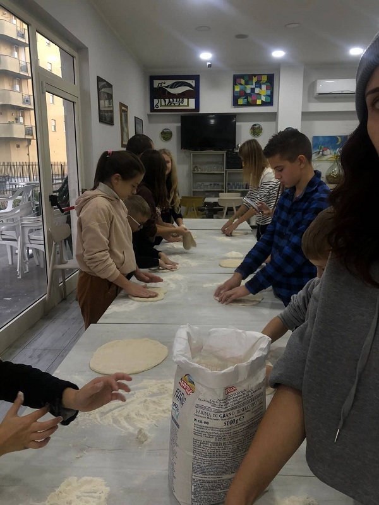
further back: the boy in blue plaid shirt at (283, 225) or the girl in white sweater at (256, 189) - The girl in white sweater
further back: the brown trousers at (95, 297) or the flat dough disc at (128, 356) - The brown trousers
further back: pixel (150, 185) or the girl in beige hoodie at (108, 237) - Pixel (150, 185)
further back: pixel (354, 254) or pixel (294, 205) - Pixel (294, 205)
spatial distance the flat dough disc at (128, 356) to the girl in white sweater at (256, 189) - 243 centimetres
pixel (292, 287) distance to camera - 235 centimetres
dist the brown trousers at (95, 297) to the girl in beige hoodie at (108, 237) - 32 centimetres
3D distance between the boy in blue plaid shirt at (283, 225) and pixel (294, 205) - 13 centimetres
